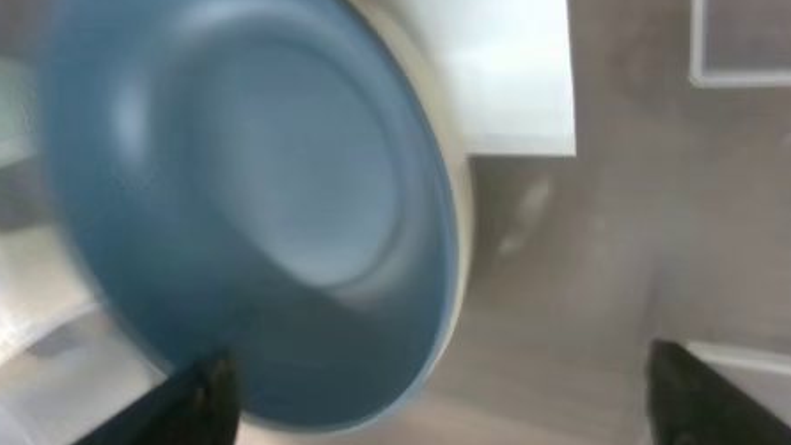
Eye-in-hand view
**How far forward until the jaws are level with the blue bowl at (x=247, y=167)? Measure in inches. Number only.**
6.7

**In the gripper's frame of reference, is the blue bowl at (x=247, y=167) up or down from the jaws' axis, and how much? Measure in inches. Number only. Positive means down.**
1.6

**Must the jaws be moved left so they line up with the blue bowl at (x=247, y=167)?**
yes

